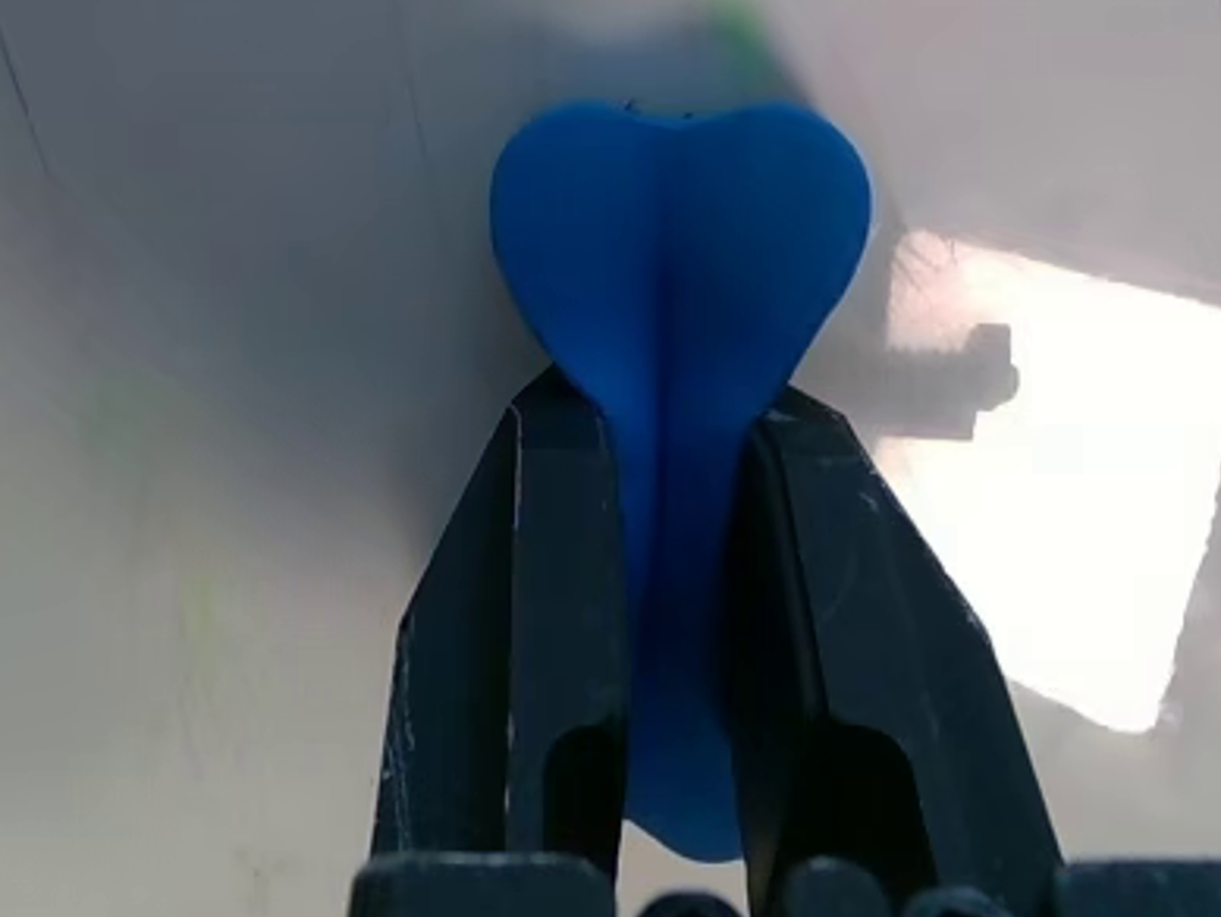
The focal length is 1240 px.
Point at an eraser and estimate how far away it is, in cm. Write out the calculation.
Pixel: (676, 277)
Endpoints: (681, 117), (681, 852)
Size in the image = 852 - 117 = 735 px
Actual size ~ 6.6 cm
Distance = focal length * actual size / size in the image = 1240 * 6.6 / 735 = 11.1 cm
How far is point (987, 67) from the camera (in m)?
0.118
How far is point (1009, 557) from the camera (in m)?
0.141
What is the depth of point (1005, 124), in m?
0.120
